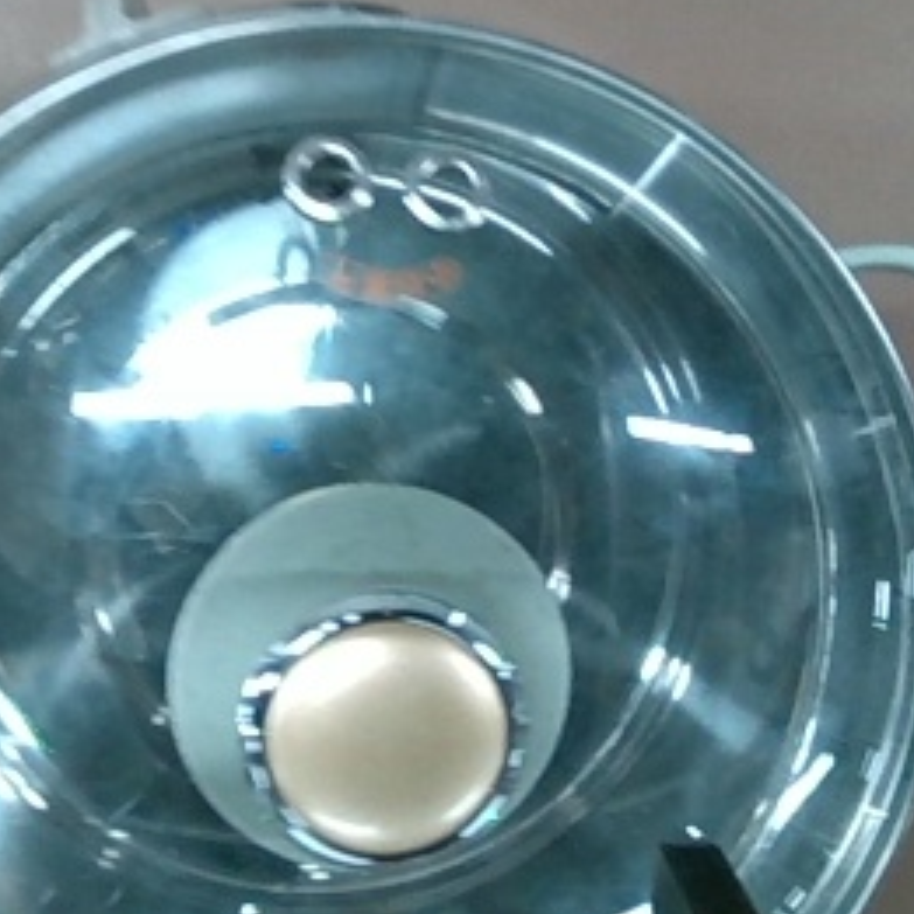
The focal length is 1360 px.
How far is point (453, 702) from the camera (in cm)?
21.4
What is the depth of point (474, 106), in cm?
27.5
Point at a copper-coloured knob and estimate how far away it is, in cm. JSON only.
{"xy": [390, 733], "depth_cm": 21.4}
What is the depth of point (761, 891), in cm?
29.1
